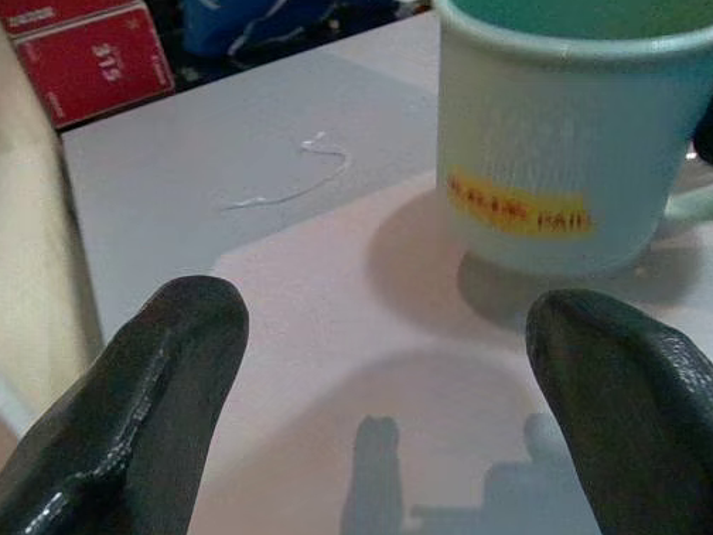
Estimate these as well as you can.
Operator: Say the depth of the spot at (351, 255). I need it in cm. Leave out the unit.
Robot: 32.0
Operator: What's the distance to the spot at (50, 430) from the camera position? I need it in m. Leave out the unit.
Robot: 0.060
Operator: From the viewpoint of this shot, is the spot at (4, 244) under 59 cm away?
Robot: Yep
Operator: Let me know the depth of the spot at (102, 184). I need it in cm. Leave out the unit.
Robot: 46.4
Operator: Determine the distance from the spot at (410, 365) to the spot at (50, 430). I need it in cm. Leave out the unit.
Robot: 19.6
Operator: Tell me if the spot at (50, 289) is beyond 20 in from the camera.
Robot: Nope
